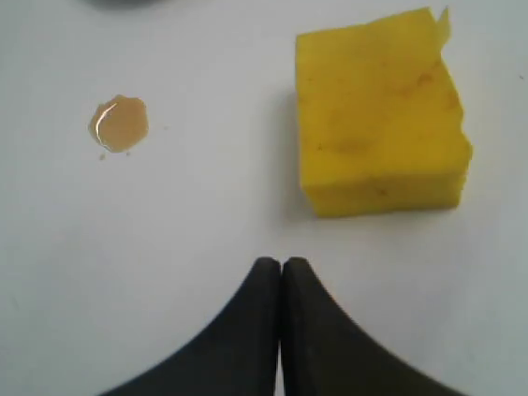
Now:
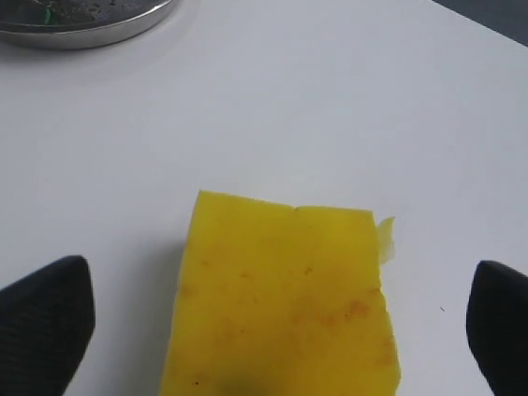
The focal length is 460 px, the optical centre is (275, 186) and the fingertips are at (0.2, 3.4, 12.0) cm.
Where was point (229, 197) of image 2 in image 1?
[317, 32]
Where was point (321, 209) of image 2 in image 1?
[387, 18]
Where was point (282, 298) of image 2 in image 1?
[367, 87]
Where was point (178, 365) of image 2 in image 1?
[307, 143]
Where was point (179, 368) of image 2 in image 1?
[307, 144]
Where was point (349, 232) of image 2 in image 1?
[412, 28]
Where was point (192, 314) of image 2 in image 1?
[309, 112]
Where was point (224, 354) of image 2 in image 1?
[335, 130]
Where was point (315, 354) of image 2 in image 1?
[397, 115]
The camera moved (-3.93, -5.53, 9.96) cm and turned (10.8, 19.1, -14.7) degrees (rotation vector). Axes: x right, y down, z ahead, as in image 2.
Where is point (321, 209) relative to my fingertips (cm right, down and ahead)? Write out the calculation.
In image 1: (387, 18)
Lens distortion: small
Without the rotation = (387, 18) rotated by (-10.8, -19.1, 14.7) degrees = (256, 127)
Disparity in y = 127 - 209 = -82 px
Pixels from centre = 127 - 186 = -59 px
Depth = (focal length * move down - pixels from centre * move ahead) / disparity = (460 * (-5.53) - (-59) * 9.96) / (-82) = (-2543.8 - (-587.64)) / (-82) = -1956.16 / (-82) = 23.9 cm
Right of the camera = (x - centre x) * depth / focal length = (321 - 275) * 23.9 / 460 = 2.4 cm
Down from the camera = (y - centre y) * depth / focal length = (209 - 186) * 23.9 / 460 = 1.2 cm
Offset = (right, down, depth) - fingertips = (2.4, 1.2, 23.9) - (0.2, 3.4, 12.0) = (2.2, -2.2, 11.9) cm
Between the fingers? no
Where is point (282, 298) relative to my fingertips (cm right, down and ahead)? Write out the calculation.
In image 1: (367, 87)
Lens distortion: small
Without the rotation = (367, 87) rotated by (-10.8, -19.1, 14.7) degrees = (223, 182)
Disparity in y = 182 - 298 = -116 px
Pixels from centre = 182 - 186 = -4 px
Depth = (focal length * move down - pixels from centre * move ahead) / disparity = (460 * (-5.53) - (-4) * 9.96) / (-116) = (-2543.8 - (-39.84)) / (-116) = -2503.96 / (-116) = 21.6 cm
Right of the camera = (x - centre x) * depth / focal length = (282 - 275) * 21.6 / 460 = 0.3 cm
Down from the camera = (y - centre y) * depth / focal length = (298 - 186) * 21.6 / 460 = 5.3 cm
Offset = (right, down, depth) - fingertips = (0.3, 5.3, 21.6) - (0.2, 3.4, 12.0) = (0.1, 1.9, 9.6) cm
Between the fingers? no
